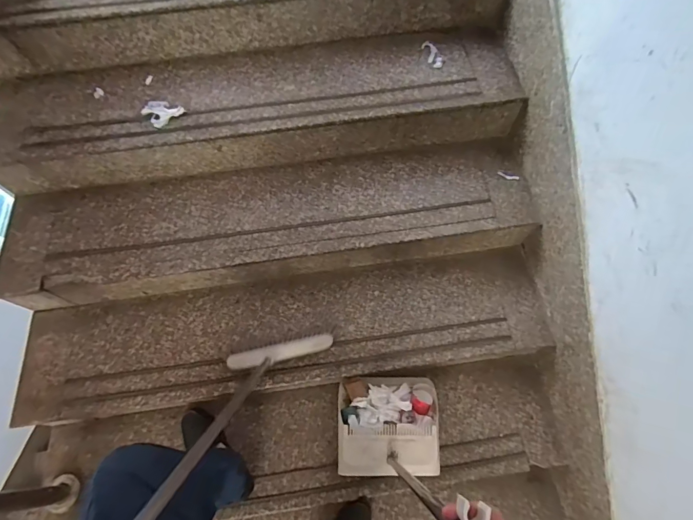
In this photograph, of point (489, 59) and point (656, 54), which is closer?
point (656, 54)

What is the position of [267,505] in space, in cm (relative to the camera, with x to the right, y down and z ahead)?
(-21.5, 67.9, 108.6)

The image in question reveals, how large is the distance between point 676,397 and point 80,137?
4.891ft

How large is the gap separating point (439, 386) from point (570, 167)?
0.715 metres

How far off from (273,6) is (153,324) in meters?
0.963

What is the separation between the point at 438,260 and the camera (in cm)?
119.7

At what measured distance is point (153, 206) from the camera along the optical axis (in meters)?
1.148

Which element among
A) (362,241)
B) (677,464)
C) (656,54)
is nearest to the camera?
(656,54)

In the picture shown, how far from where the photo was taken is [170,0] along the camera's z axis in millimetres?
1030

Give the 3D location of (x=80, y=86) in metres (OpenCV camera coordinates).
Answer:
(-0.771, -0.504, 1.165)

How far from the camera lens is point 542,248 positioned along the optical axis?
1.084 meters

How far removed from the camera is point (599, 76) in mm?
789

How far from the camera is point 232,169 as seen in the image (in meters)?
1.198

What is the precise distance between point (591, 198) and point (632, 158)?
0.142 m

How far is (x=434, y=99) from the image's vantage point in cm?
106.9

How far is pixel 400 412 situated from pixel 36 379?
101.6 centimetres

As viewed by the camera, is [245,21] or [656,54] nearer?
[656,54]

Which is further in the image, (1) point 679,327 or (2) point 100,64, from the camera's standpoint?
(2) point 100,64

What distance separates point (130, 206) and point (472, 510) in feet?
3.747

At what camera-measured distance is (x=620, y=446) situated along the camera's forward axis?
0.871 meters

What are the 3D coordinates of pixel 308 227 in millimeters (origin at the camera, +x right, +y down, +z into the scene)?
(-104, -90, 1085)

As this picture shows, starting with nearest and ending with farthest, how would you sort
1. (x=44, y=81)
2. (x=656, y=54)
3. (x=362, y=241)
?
1. (x=656, y=54)
2. (x=362, y=241)
3. (x=44, y=81)

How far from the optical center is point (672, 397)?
2.365 ft
